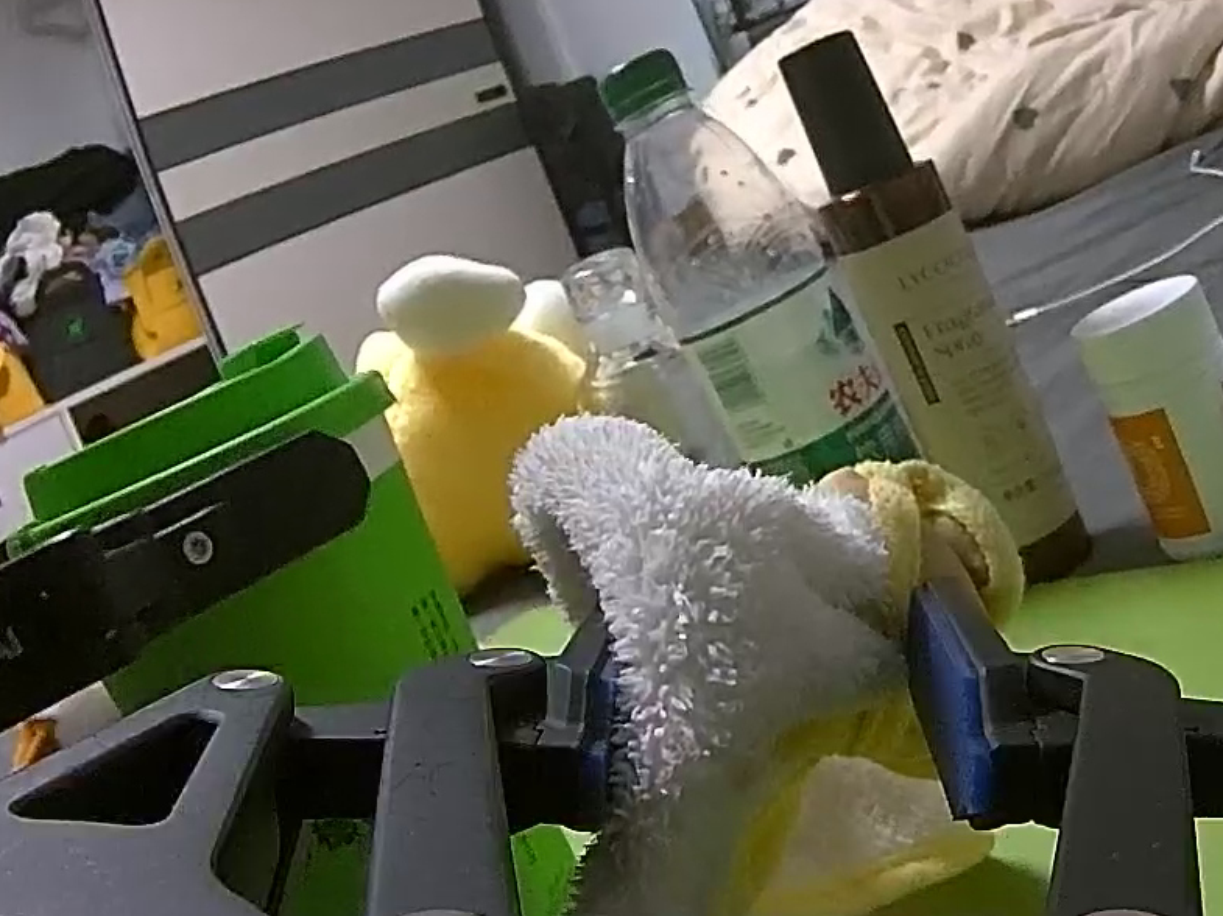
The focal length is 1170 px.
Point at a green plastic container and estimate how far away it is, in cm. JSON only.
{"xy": [362, 609], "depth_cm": 19.7}
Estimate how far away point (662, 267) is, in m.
0.418
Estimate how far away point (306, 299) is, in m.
2.366
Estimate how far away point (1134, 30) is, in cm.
106.6
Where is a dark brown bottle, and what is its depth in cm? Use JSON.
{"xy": [907, 265], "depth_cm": 37.2}
